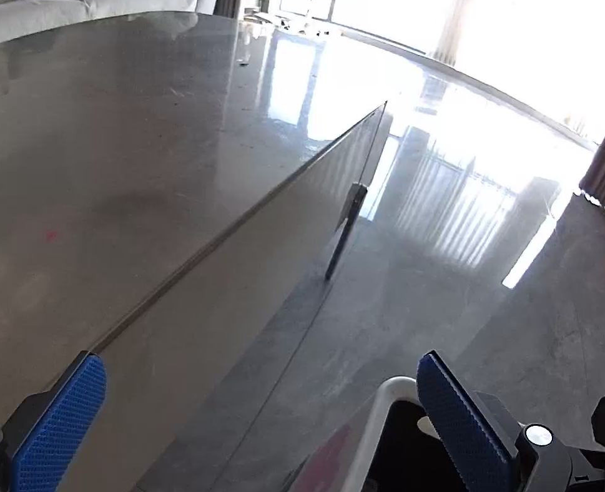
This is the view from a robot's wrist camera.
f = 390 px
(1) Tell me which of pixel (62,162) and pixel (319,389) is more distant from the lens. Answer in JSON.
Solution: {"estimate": "pixel (319,389)"}
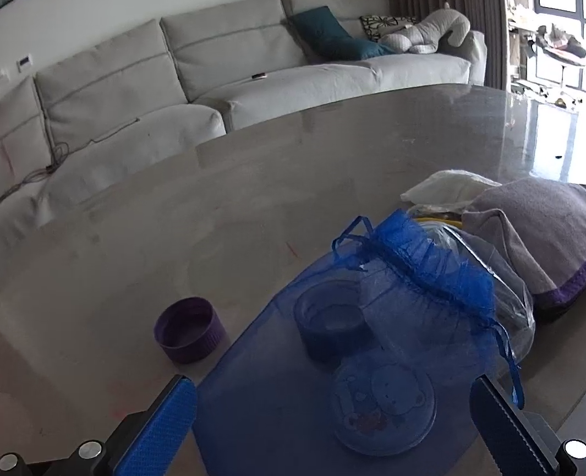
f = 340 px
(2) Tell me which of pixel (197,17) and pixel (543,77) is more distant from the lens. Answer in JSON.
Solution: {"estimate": "pixel (543,77)"}
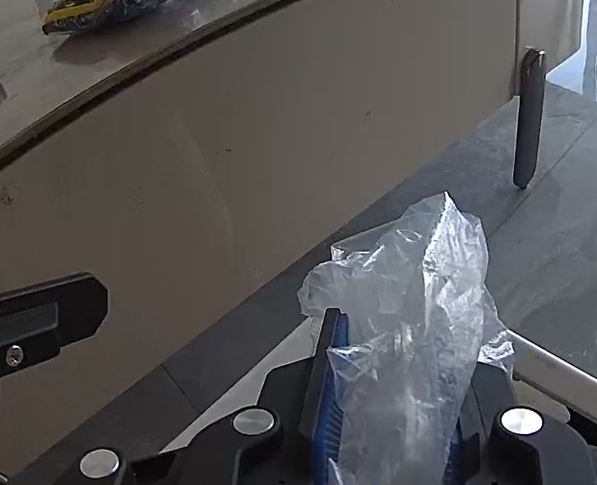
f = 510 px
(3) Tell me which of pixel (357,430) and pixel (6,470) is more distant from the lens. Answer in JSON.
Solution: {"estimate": "pixel (6,470)"}
